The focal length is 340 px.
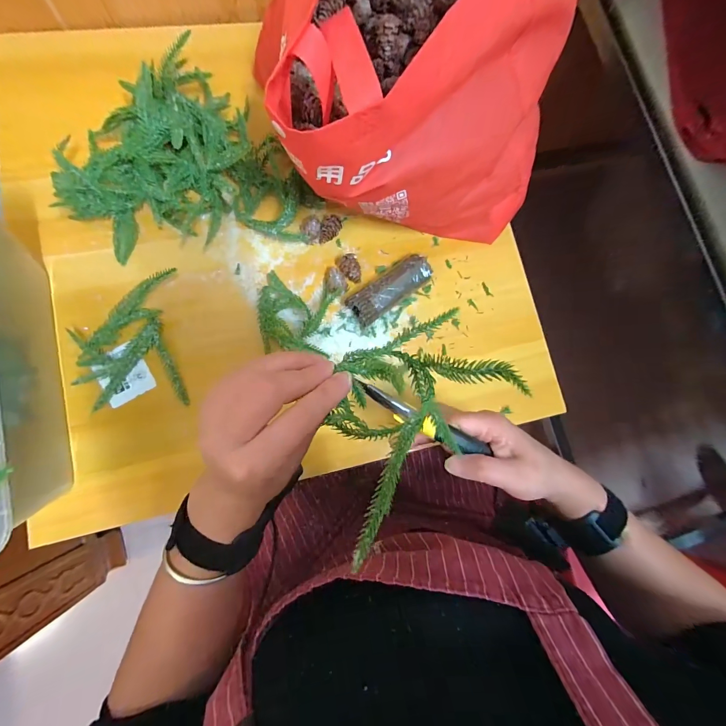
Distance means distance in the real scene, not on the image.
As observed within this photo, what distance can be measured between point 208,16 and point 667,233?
69.4 cm

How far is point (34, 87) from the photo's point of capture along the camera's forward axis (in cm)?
41.2

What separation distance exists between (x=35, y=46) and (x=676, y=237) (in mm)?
870

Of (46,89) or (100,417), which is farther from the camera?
(46,89)

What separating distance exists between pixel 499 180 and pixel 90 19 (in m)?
0.553

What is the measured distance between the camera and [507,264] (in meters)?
0.442

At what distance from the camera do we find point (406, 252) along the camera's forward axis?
42.2cm

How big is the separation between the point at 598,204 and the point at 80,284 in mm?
762

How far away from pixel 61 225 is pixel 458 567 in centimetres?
52.4

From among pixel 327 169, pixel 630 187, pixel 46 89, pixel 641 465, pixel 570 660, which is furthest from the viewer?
pixel 641 465

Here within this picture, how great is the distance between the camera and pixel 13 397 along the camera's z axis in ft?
0.981

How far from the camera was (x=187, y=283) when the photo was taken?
1.259 feet

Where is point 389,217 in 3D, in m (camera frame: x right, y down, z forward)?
(0.030, -0.163, 0.374)

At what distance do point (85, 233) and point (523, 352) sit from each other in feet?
1.779

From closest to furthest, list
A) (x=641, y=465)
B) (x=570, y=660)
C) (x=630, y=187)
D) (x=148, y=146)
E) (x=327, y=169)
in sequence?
(x=570, y=660) < (x=327, y=169) < (x=148, y=146) < (x=630, y=187) < (x=641, y=465)

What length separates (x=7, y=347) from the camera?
29.8 centimetres

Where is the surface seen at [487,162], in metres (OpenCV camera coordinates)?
(0.127, -0.204, 0.340)

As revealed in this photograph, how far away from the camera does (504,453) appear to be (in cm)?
26.3

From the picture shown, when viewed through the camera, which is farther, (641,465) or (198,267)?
(641,465)

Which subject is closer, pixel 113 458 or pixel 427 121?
pixel 427 121

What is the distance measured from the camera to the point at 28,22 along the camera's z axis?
40.6 centimetres

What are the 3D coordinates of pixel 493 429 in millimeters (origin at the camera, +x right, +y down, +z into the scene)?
(104, 53, 267)

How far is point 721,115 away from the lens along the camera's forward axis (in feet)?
1.553
